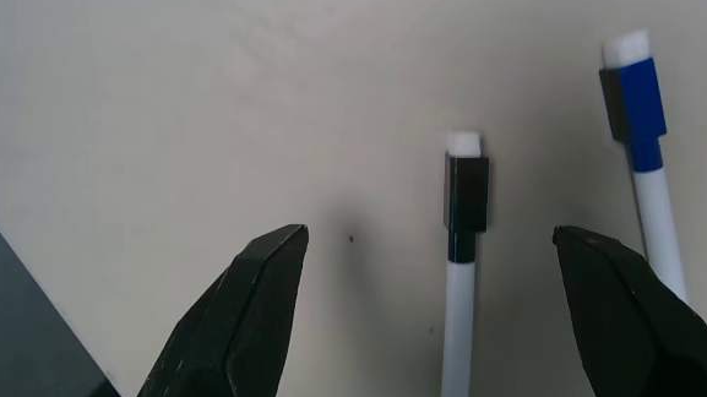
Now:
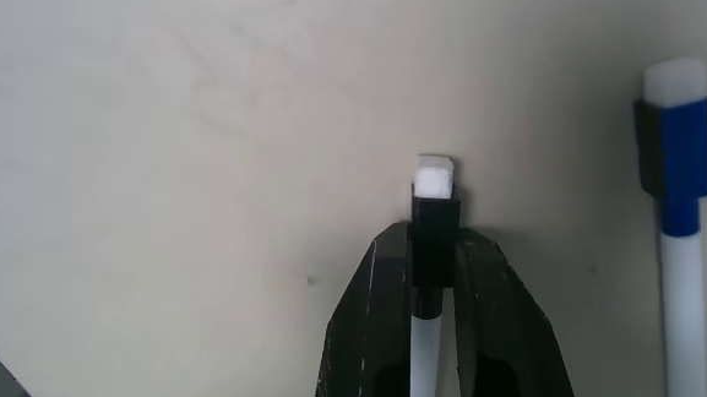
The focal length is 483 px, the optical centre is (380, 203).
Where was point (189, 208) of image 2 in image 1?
[248, 183]
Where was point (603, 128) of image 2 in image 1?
[577, 90]
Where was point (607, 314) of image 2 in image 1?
hidden
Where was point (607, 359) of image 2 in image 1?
hidden
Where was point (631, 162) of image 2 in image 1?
[602, 116]
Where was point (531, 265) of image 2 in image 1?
[534, 210]
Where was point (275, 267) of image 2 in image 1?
[321, 230]
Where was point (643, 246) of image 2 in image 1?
[621, 186]
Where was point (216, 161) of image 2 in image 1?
[271, 139]
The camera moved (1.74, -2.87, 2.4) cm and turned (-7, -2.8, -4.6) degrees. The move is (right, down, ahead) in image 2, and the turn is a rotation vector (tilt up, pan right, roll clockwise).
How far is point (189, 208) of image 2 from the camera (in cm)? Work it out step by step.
Same point in image 1: (248, 183)
Lens distortion: small
With the camera's turn undone = (248, 183) rotated by (7, 2.8, 4.6) degrees = (276, 114)
Disparity in y = 114 - 208 = -94 px
Pixels from centre = 114 - 203 = -89 px
Depth = (focal length * move down - pixels from centre * move ahead) / disparity = (483 * (-2.87) - (-89) * 2.4) / (-94) = (-1386.21 - (-213.6)) / (-94) = -1172.61 / (-94) = 12.5 cm
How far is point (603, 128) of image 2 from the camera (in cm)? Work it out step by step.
Same point in image 1: (577, 90)
Lens distortion: small
With the camera's turn undone = (577, 90) rotated by (7, 2.8, 4.6) degrees = (624, 41)
Disparity in y = 41 - 128 = -87 px
Pixels from centre = 41 - 203 = -162 px
Depth = (focal length * move down - pixels from centre * move ahead) / disparity = (483 * (-2.87) - (-162) * 2.4) / (-87) = (-1386.21 - (-388.8)) / (-87) = -997.41 / (-87) = 11.5 cm
